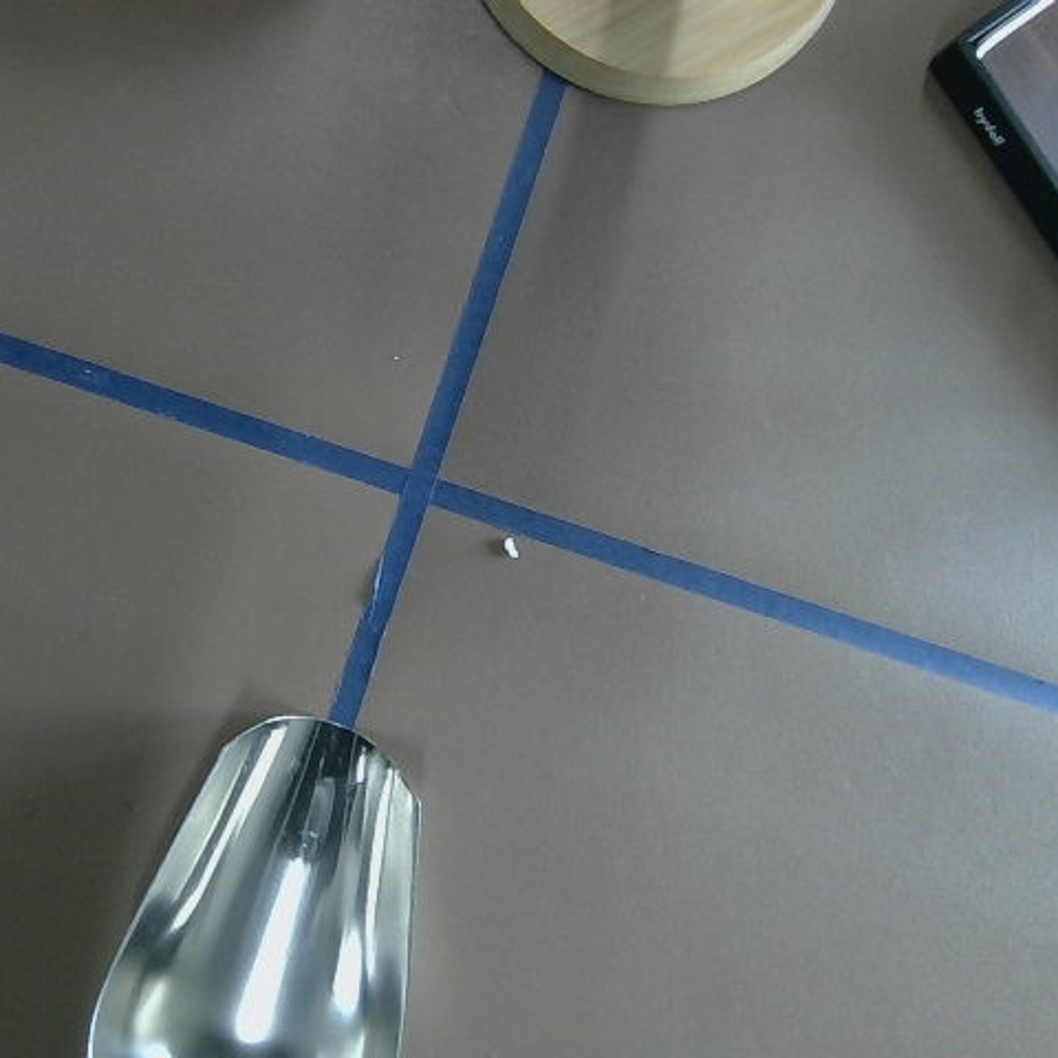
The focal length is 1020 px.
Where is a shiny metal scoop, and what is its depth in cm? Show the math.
Pixel: (281, 904)
Opposite edges: (152, 884), (411, 903)
Span in pixels = √((411 - 152)² + (903 - 884)²) = 260 px
Actual span ≈ 8.7 cm
Distance from the camera = focal length · actual span / span in pixels = 1020 · 8.7 / 260 = 34.1 cm
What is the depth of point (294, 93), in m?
0.363
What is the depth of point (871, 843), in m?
0.373
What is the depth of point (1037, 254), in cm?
38.3
